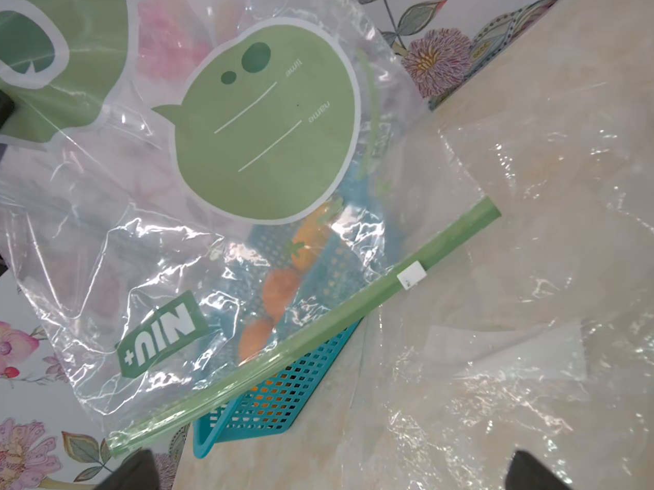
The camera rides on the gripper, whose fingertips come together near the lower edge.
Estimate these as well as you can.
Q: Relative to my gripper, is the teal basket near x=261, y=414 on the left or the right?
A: Left.
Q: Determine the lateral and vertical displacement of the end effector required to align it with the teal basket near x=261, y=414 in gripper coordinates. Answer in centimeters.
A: Left 9 cm and down 22 cm.
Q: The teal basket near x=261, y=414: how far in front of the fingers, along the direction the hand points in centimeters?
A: Roughly 23 cm.
